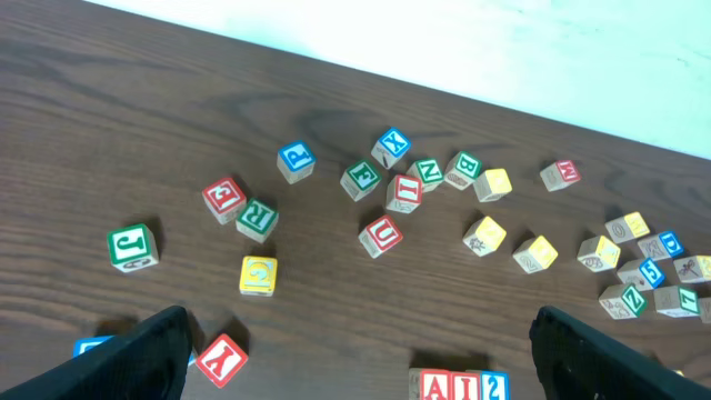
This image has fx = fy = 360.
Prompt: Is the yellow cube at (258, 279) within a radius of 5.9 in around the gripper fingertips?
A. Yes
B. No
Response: B.

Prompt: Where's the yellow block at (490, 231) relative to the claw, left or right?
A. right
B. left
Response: A.

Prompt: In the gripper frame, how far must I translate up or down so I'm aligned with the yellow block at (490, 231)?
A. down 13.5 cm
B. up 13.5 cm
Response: A.

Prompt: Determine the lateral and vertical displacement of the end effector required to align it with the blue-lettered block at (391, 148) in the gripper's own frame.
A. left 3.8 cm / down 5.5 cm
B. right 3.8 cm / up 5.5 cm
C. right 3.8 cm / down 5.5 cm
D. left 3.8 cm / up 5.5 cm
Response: C.

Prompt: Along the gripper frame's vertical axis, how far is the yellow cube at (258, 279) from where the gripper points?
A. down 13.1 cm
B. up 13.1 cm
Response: A.

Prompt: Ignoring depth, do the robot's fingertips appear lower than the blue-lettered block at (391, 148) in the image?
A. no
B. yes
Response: B.

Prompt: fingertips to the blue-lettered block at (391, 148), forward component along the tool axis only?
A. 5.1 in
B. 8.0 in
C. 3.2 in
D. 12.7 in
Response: D.

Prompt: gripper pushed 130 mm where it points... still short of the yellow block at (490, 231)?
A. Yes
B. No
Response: A.

